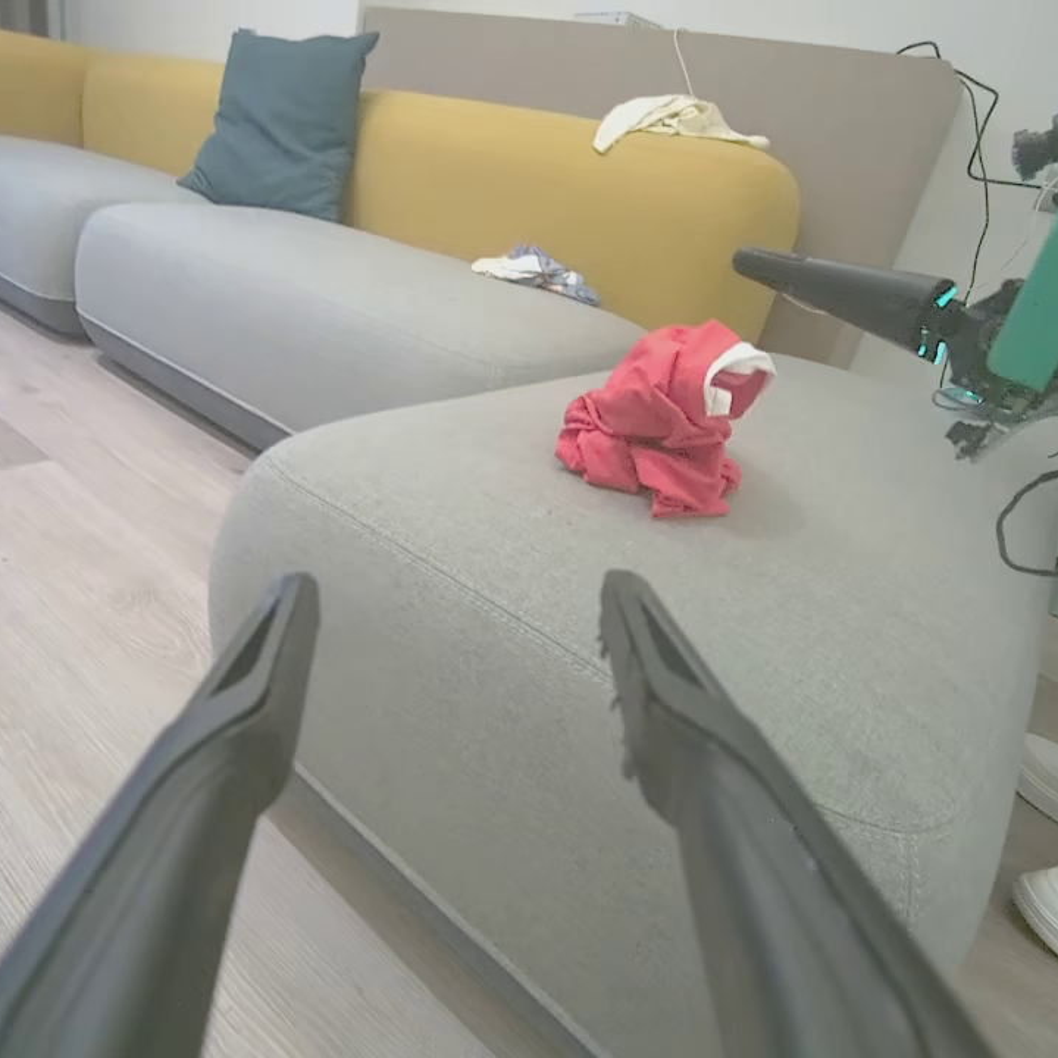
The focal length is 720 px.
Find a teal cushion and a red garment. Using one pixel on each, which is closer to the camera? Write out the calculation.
Teal cushion: pixel (278, 149), depth: about 173.8 cm
Red garment: pixel (642, 438), depth: about 52.4 cm
Depths: 52.4 < 173.8
Answer: red garment
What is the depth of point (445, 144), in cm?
160.0
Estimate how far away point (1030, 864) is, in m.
0.789
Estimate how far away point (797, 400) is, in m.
0.894
